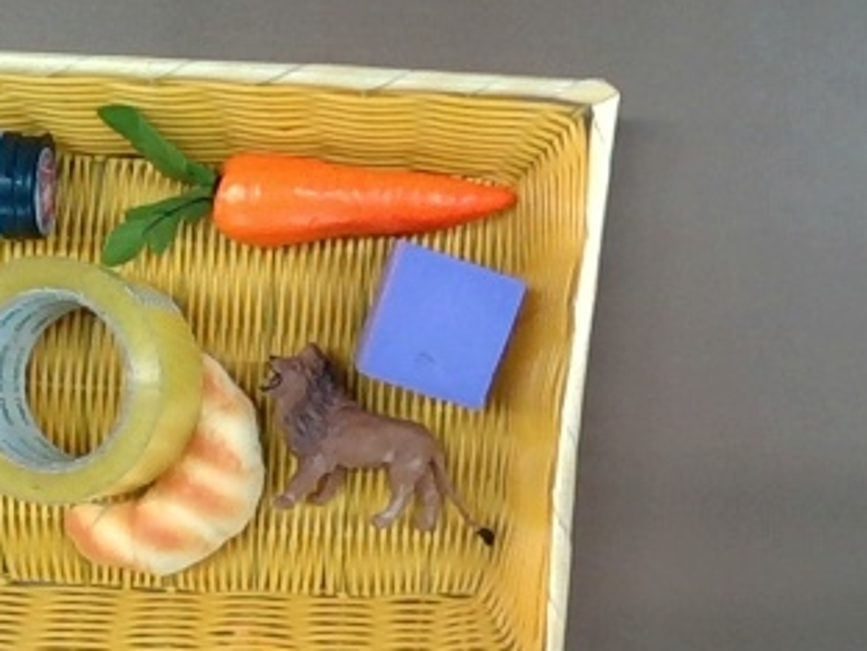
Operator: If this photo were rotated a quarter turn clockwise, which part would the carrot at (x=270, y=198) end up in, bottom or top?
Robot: top
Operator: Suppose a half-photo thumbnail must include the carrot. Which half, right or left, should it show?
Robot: left
